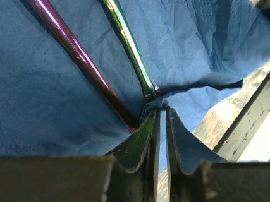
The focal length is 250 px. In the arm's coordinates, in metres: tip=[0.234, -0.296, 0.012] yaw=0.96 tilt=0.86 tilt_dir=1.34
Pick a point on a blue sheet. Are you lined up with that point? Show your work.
Blue sheet: pixel (167, 6)
Going straight down, the gripper lands at: (161, 113)
Gap right in the image ≈ 0.011 m
Gap up in the image ≈ 0.061 m
Image right, in the arm's axes = (cos(yaw), sin(yaw)) = (cos(0.96), sin(0.96)) = (0.574, 0.819)
Image up, in the arm's axes = (-sin(yaw), cos(yaw)) = (-0.819, 0.574)
Move = gap right · image right + gap up · image up = 0.011 · (0.574, 0.819) + 0.061 · (-0.819, 0.574) = (-0.044, 0.044) m
New position = tip + move = (0.234, -0.296) + (-0.044, 0.044) = (0.190, -0.252) m
Length of the move = √((-0.044)² + 0.044²) = 0.062 m
Lined up (within 0.02 m)? 0.062 ≥ 0.02, so no
